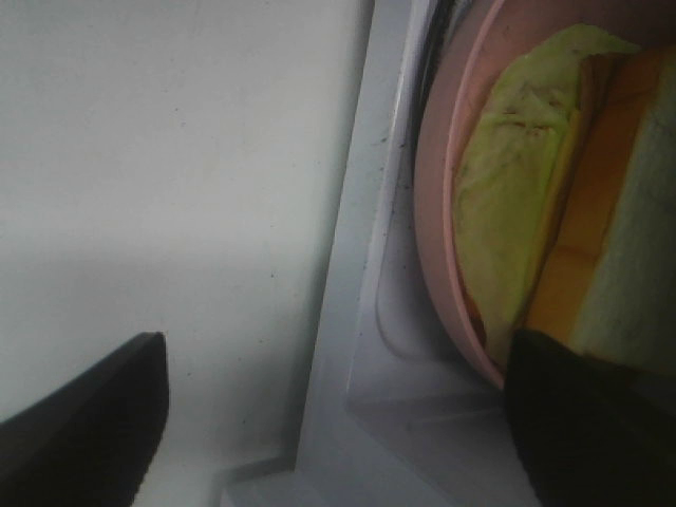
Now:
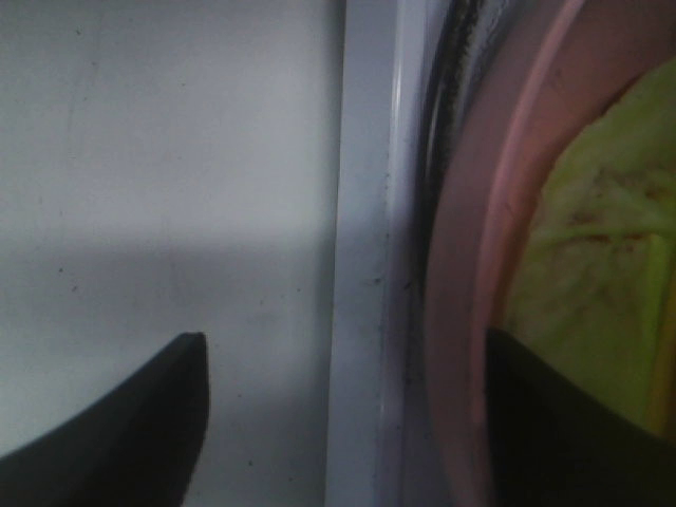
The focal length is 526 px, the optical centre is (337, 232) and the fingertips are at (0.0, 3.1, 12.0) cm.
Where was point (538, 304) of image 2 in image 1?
[481, 159]
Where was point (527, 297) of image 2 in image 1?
[475, 154]
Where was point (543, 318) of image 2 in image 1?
[483, 168]
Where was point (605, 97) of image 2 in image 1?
[534, 43]
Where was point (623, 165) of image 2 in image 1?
[538, 82]
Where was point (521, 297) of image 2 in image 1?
[472, 153]
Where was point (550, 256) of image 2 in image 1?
[491, 130]
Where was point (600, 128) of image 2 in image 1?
[527, 58]
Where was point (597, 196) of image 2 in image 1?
[521, 99]
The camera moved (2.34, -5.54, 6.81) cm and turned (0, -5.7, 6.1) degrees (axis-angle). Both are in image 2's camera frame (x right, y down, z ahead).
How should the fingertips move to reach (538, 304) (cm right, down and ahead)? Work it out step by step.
Same point in image 1: (481, 159)
Lens distortion: small
Without the rotation = (481, 159) rotated by (0, 5.7, -6.1) degrees = (530, 138)
Shift in y = 138 − 304 = -166 px
Pixels from centre = 138 − 232 = -94 px
Depth = (focal length × move down − pixels from centre × move ahead) ÷ shift = (526 × (-5.54) − (-94) × 6.81) ÷ (-166) = (-2914.04 − (-640.14)) ÷ (-166) = -2273.9 ÷ (-166) = 13.7 cm
Right of the camera = (x − centre x) × depth ÷ focal length = (538 − 337) × 13.7 ÷ 526 = 5.2 cm
Down from the camera = (y − centre y) × depth ÷ focal length = (304 − 232) × 13.7 ÷ 526 = 1.9 cm
From the fingertips = (right, down, depth) − fingertips = (5.2, 1.9, 13.7) − (0.0, 3.1, 12.0) = (5.2, -1.2, 1.7) cm
Between the fingers? no
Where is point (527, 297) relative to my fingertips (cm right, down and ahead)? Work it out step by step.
Same point in image 1: (475, 154)
Lens distortion: small
Without the rotation = (475, 154) rotated by (0, 5.7, -6.1) degrees = (523, 134)
Shift in y = 134 − 297 = -163 px
Pixels from centre = 134 − 232 = -98 px
Depth = (focal length × move down − pixels from centre × move ahead) ÷ shift = (526 × (-5.54) − (-98) × 6.81) ÷ (-163) = (-2914.04 − (-667.38)) ÷ (-163) = -2246.66 ÷ (-163) = 13.8 cm
Right of the camera = (x − centre x) × depth ÷ focal length = (527 − 337) × 13.8 ÷ 526 = 5.0 cm
Down from the camera = (y − centre y) × depth ÷ focal length = (297 − 232) × 13.8 ÷ 526 = 1.7 cm
From the fingertips = (right, down, depth) − fingertips = (5.0, 1.7, 13.8) − (0.0, 3.1, 12.0) = (5.0, -1.4, 1.8) cm
Between the fingers? no
